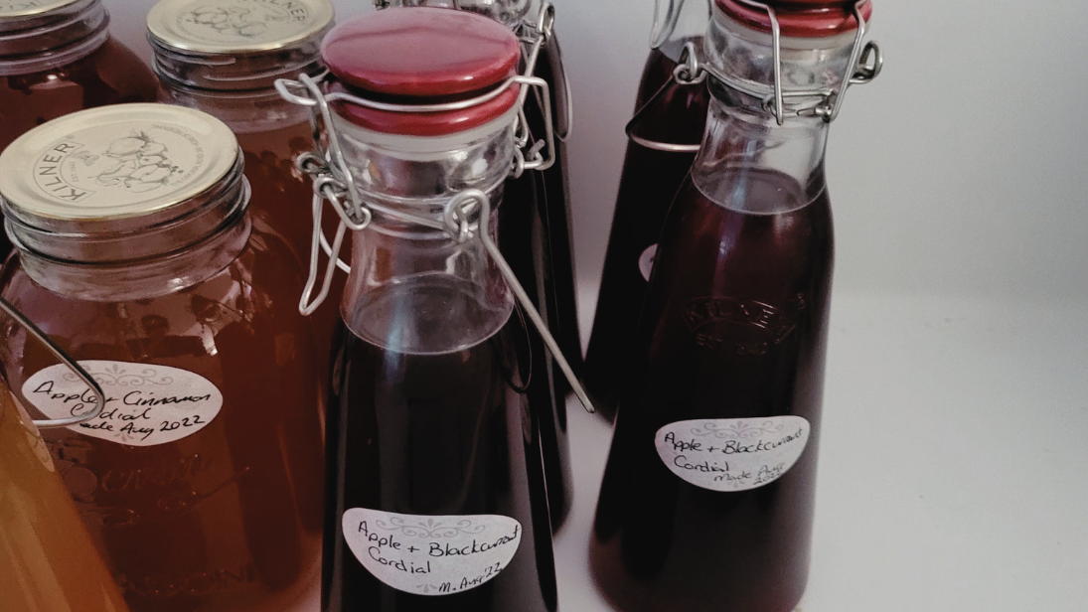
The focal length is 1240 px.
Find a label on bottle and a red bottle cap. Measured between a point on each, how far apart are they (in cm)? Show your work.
Label on bottle: at (127, 401), depth: about 37.0 cm
Red bottle cap: at (421, 67), depth: about 28.3 cm
Gap in the image plane: about 12.7 cm
Depth gap = 37.0 - 28.3 = 8.7 cm
Straight-line distance = sqrt(gap in the image plane^2 + depth gap^2) = sqrt(12.7^2 + 8.7^2) = 15.4 cm
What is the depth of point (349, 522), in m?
0.353
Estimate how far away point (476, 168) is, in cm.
30.3
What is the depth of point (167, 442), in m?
0.381
